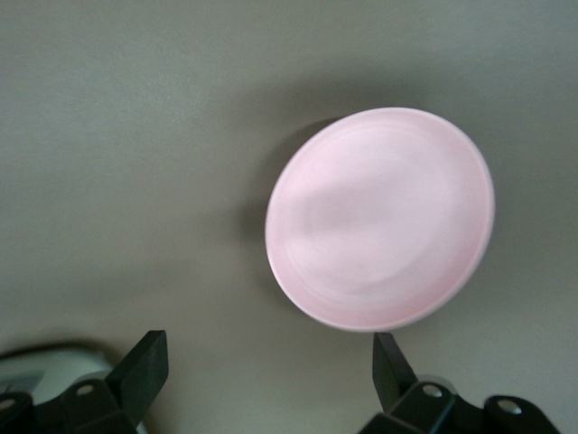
[request] In the gripper's frame of reference, is the pink plate at (380, 212) up or down from the jaws' axis, and how much? Answer in inches.
[reply] Up 2.2 inches
[request] Estimate the left/right move needed to align the gripper with the pink plate at (380, 212). Answer in inches.
[reply] Right 3.5 inches
[request] Robot self-check: advance 3 inches in gripper direction; still short of the pink plate at (380, 212)? Answer yes or no.
[reply] Yes
